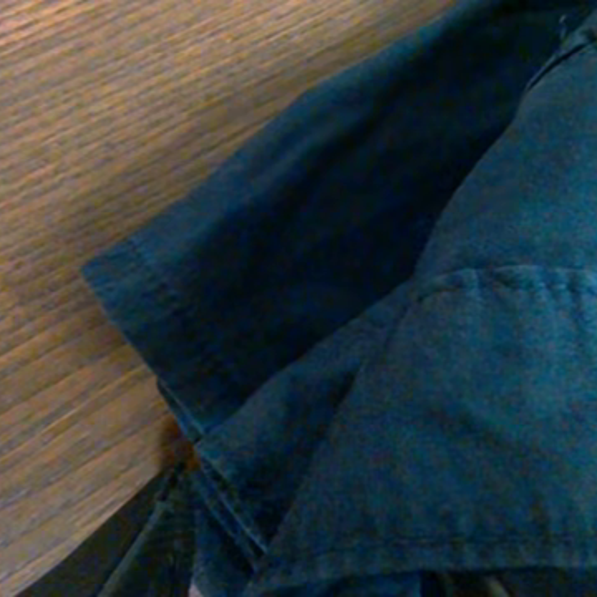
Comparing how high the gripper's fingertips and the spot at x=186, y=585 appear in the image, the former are higher.
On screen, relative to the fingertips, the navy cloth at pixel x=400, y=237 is higher.
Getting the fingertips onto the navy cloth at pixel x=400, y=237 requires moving 25 mm right, 25 mm up and 61 mm forward.
